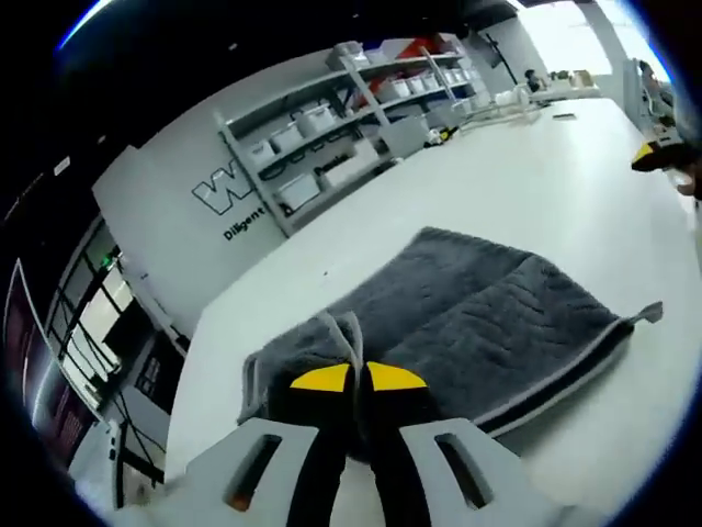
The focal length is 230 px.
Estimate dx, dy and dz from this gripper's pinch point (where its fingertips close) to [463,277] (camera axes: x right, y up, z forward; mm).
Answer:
(119, 35, 110)

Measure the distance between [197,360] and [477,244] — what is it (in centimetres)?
66.0

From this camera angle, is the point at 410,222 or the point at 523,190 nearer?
the point at 523,190

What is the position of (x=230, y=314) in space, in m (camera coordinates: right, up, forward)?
(-0.368, -0.152, 0.603)

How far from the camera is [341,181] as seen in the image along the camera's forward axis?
232.4cm

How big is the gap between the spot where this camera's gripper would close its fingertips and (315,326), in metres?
0.211

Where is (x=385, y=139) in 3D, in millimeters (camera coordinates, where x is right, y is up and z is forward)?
(288, 1197, 2040)

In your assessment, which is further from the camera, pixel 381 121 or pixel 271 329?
pixel 381 121

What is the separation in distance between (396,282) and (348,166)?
2.339m

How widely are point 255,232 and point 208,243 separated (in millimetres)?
558

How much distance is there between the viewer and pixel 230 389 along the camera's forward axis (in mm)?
300

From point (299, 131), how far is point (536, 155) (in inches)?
89.37

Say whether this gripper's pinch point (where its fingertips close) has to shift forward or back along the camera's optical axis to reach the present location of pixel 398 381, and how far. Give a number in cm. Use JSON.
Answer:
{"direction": "back", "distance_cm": 3.4}

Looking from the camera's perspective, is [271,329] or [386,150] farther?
[386,150]

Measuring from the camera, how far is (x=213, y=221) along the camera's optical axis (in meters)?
2.197

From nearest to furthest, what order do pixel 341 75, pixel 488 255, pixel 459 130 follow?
1. pixel 488 255
2. pixel 459 130
3. pixel 341 75

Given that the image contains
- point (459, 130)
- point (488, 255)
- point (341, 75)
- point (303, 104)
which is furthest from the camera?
point (303, 104)

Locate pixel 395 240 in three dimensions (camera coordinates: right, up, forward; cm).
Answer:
(7.4, 4.1, 43.1)

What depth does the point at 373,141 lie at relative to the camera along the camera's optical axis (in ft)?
8.721

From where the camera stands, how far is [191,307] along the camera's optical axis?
2107 millimetres

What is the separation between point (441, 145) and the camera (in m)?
1.069

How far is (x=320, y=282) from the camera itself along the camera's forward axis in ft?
1.482

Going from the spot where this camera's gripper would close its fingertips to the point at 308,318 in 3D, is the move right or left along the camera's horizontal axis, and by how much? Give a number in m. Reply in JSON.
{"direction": "left", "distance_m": 0.073}

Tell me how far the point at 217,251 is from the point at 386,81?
3.395m

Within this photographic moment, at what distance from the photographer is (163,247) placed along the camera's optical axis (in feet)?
6.188

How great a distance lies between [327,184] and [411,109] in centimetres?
215.5

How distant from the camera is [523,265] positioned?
7.22 inches
